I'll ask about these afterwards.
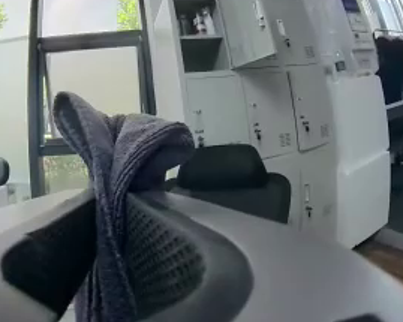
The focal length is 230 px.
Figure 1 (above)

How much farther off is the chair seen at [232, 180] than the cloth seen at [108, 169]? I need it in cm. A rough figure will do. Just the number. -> 94
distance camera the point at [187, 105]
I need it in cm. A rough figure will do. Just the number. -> 108
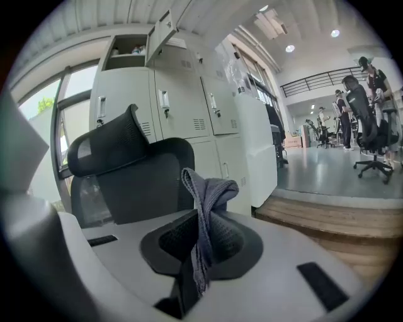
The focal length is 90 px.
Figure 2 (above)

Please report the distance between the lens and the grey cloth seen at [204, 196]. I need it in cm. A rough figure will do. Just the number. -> 10
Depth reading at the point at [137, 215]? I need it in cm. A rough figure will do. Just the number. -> 20
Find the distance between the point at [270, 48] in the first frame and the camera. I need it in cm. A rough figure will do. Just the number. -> 96
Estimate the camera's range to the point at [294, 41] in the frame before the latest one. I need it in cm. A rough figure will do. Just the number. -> 128
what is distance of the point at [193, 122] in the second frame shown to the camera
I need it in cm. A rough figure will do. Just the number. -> 50
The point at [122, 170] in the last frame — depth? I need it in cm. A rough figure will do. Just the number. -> 22
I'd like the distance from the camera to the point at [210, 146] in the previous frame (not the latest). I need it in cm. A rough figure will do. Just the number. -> 109
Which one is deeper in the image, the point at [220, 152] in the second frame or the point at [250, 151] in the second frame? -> point at [250, 151] in the second frame
